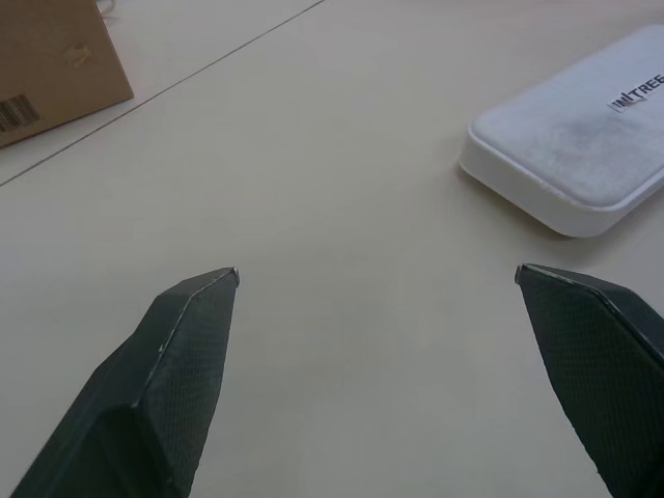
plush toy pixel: not in this picture
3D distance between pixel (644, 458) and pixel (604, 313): 2.2 centimetres
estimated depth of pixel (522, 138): 21.4 centimetres
